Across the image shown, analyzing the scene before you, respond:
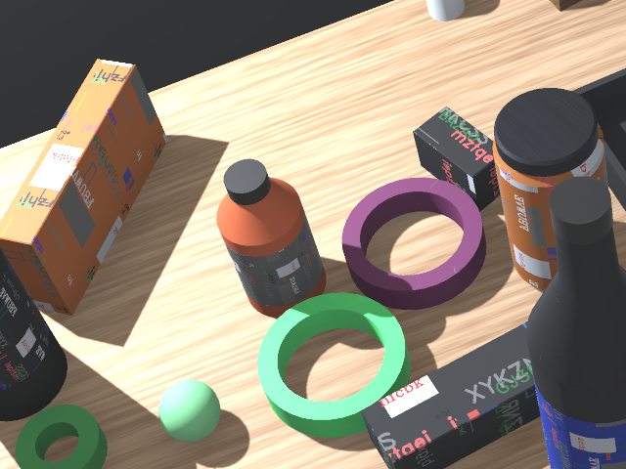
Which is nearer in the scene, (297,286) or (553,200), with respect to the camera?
(553,200)

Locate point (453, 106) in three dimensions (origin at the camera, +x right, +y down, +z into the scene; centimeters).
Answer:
(11.0, -10.0, 122.3)

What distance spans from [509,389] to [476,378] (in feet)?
0.076

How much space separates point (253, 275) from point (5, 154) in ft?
1.010

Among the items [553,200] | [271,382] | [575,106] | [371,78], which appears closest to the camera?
[553,200]

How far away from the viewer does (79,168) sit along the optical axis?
3.763ft

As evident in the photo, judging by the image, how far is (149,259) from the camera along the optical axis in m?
1.193

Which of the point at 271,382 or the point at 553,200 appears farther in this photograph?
the point at 271,382

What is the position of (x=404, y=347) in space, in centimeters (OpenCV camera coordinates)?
(6.3, 7.7, 106.6)

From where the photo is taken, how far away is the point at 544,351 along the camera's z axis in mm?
837

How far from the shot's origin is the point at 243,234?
1.064m

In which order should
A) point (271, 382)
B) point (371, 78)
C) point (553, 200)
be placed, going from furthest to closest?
point (371, 78) → point (271, 382) → point (553, 200)

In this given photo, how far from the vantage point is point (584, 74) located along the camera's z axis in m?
1.214

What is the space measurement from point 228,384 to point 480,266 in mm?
200

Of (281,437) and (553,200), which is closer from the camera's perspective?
(553,200)

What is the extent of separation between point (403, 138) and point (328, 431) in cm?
26.8

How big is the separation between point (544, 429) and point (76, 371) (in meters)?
0.383

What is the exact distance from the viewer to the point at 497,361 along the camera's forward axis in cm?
102.6

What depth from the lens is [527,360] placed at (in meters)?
1.021

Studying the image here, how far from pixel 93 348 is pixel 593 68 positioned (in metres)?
0.442

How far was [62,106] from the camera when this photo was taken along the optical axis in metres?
1.649

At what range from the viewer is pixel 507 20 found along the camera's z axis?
126.8 cm

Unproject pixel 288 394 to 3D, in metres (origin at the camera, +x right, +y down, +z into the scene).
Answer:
(-0.017, 0.109, 1.063)
